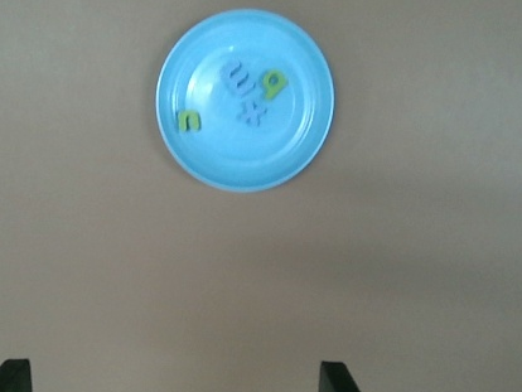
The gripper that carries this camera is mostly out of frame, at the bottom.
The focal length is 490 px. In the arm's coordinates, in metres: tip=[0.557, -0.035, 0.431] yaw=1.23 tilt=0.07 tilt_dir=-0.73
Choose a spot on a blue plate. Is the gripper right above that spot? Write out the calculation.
Blue plate: pixel (245, 86)
Spot straight below the gripper: (207, 200)
Error right in the picture ≈ 0.047 m
Error up in the picture ≈ 0.133 m
Picture right, in the arm's axes = (cos(yaw), sin(yaw)) = (cos(1.23), sin(1.23)) = (0.334, 0.942)
Picture up, in the arm's axes = (-sin(yaw), cos(yaw)) = (-0.942, 0.334)
Move = error right * picture right + error up * picture up = 0.047 * (0.334, 0.942) + 0.133 * (-0.942, 0.334) = (-0.110, 0.089) m
New position = tip + move = (0.557, -0.035) + (-0.110, 0.089) = (0.447, 0.054) m
Distance to move = sqrt((-0.110)^2 + 0.089^2) = 0.141 m
Lined up (within 0.02 m)? 0.141 >= 0.02, so no
